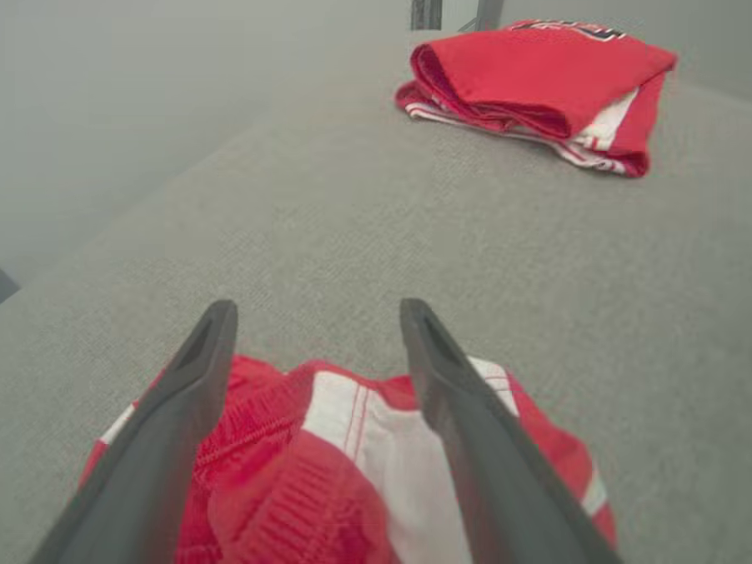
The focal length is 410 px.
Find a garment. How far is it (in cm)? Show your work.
Pixel: (548, 82)
Endpoints: (420, 45), (655, 115)
Size in pixels = √((655 − 420)² + (115 − 45)²) = 245 px
Actual size ≈ 18.3 cm
Distance from the camera = focal length × actual size / size in pixels = 410 × 18.3 / 245 = 30.6 cm
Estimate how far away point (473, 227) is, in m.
0.256
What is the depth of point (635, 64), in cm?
32.3
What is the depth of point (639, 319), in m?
0.209
